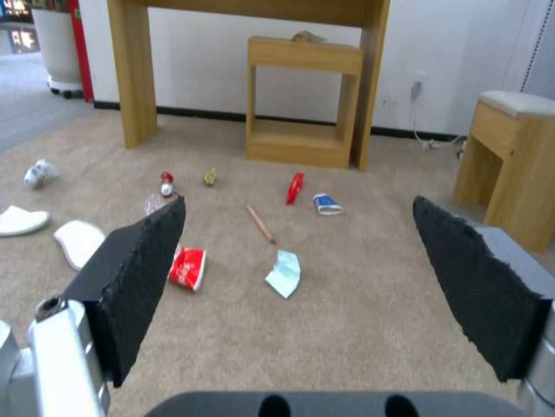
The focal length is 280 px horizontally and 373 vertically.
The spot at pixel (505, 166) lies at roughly 101cm from the camera.
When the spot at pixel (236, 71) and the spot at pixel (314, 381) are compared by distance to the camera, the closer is the spot at pixel (314, 381).
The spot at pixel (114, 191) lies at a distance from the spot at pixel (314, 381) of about 103cm.
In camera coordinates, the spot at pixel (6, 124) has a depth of 172cm.
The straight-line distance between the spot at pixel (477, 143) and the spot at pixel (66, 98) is 290cm.
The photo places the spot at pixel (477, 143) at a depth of 129cm.
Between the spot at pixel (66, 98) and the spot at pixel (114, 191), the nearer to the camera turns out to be the spot at pixel (114, 191).
